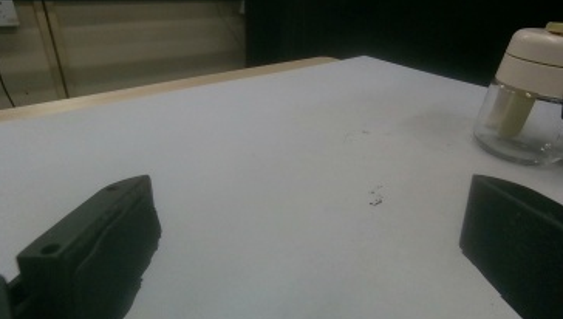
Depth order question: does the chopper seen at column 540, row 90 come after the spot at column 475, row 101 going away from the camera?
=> nope
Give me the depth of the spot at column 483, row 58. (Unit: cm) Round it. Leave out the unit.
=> 68
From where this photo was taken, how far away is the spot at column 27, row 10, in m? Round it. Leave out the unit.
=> 1.14
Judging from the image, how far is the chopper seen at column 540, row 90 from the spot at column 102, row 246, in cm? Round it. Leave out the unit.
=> 37
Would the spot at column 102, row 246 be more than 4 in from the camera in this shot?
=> nope
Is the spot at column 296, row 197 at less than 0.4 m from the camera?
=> yep
